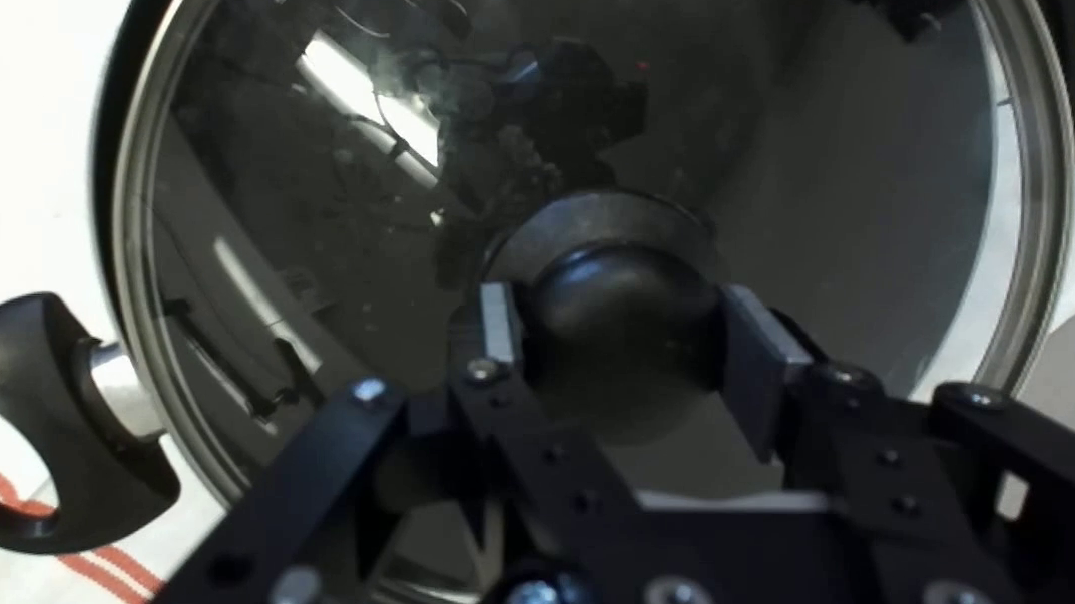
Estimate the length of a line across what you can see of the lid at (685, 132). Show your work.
True span ≈ 25.3 cm
Edge pixels: (114, 213), (1058, 80)
Span in pixels = √((1058 - 114)² + (213 - 80)²) = 953 px
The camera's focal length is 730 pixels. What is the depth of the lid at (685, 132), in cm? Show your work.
Distance = focal length · true span / span in pixels = 730 · 25.3 / 953 = 19.4 cm
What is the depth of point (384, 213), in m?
0.204
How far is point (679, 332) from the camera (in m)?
0.152
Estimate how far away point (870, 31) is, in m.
0.194
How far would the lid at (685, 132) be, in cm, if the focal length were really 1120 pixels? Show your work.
Distance = focal length · true span / span in pixels = 1120 · 25.3 / 953 = 29.7 cm
